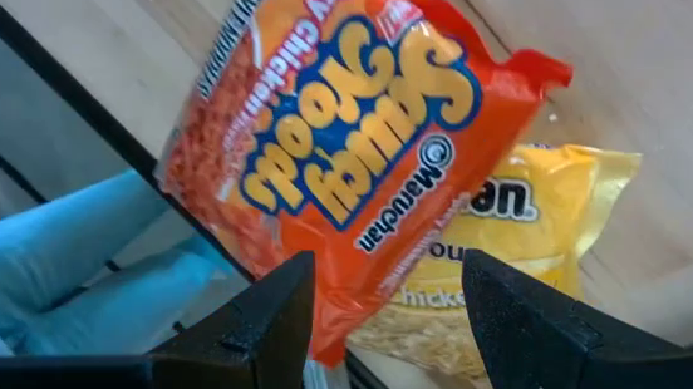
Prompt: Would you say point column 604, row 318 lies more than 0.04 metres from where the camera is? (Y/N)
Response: Y

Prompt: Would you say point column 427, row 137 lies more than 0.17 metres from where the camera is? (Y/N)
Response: N

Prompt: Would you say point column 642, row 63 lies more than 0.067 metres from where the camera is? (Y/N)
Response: Y

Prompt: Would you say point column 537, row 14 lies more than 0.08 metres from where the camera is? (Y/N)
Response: Y

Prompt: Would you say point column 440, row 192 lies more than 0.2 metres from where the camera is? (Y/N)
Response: N

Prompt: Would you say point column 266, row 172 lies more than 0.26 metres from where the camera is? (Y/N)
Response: N

